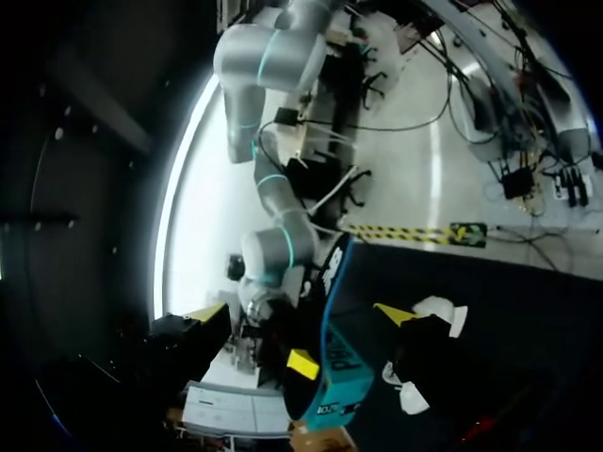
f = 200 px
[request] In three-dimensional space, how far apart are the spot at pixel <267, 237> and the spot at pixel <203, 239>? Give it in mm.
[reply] ~2878 millimetres
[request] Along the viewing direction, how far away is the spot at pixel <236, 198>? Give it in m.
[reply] I'd estimate 2.970 metres.
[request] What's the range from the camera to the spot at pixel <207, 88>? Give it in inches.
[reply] 93.7 inches or so.
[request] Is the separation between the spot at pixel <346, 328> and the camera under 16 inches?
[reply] nope
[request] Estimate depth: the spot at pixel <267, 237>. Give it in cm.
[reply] 42.6 centimetres or so.
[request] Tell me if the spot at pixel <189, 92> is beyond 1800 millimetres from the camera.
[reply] yep
